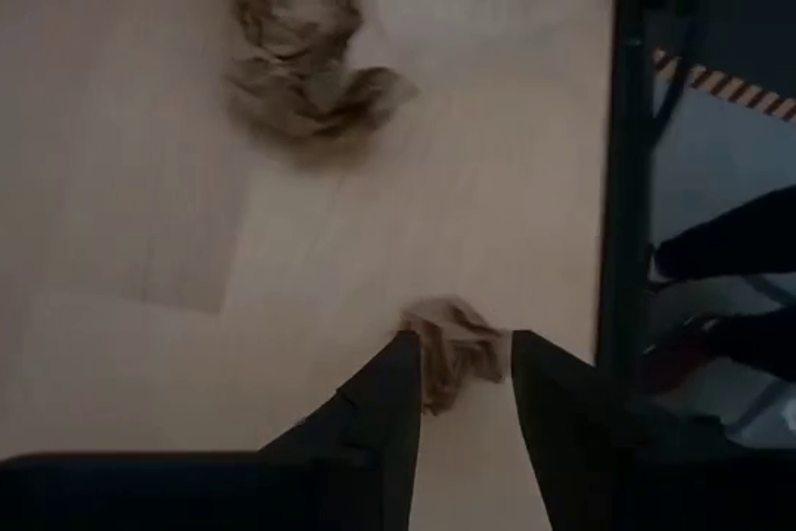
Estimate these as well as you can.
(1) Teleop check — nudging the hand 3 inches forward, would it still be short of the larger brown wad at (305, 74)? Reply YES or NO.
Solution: NO
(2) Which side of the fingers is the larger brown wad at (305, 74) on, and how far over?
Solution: left 1.7 inches
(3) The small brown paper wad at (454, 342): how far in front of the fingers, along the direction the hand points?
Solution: ~1.0 inches
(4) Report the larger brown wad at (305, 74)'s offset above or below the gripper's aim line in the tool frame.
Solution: up 2.4 inches
